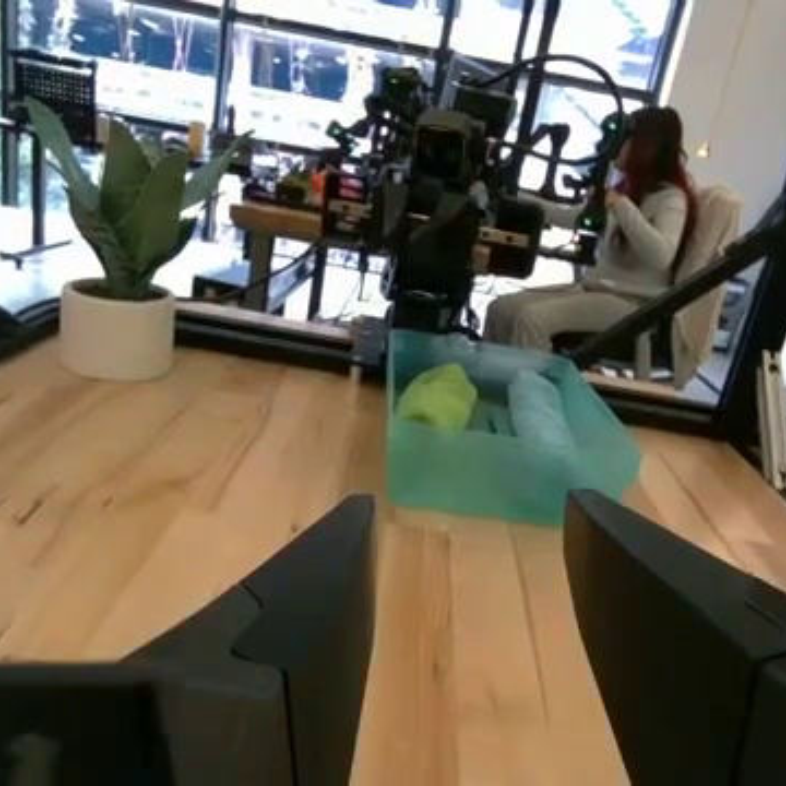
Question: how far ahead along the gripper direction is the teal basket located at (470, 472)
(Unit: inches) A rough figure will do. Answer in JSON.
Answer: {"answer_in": 14}

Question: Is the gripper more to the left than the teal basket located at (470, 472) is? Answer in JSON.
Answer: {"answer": true}

